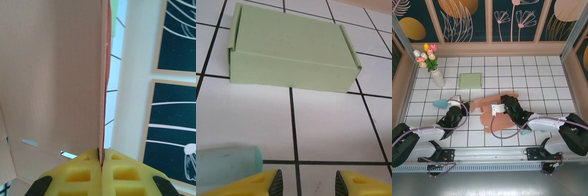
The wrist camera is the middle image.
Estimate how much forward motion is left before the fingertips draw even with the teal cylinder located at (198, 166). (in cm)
5.2 centimetres

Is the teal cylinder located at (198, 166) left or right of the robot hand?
left

